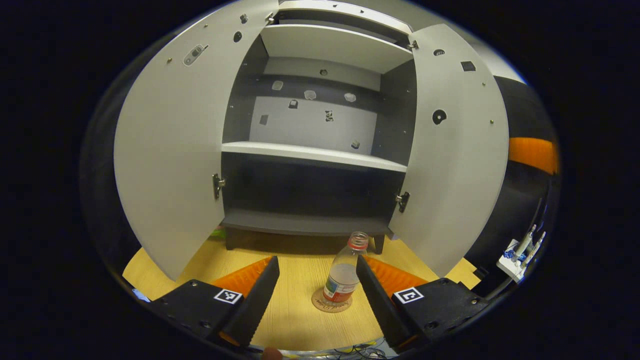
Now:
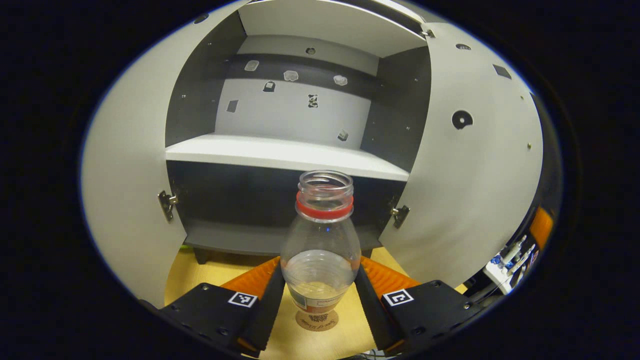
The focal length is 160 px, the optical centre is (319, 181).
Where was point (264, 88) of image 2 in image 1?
[289, 105]
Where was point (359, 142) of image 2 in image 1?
[369, 150]
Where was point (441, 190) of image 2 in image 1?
[431, 173]
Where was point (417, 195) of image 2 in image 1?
[414, 183]
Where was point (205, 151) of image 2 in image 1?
[251, 146]
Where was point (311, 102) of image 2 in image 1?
[328, 117]
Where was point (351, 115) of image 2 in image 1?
[361, 127]
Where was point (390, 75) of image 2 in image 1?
[389, 89]
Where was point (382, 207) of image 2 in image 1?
[389, 199]
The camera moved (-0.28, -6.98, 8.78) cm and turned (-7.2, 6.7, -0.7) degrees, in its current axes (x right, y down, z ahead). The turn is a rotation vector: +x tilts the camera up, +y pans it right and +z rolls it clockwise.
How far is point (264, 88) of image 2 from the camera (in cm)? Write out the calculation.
Match in image 1: (289, 105)
Lens distortion: too large to triangulate
Depth ≈ 37.6 cm
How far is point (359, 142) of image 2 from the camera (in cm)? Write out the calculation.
Match in image 1: (369, 150)
Lens distortion: too large to triangulate
Depth ≈ 53.8 cm
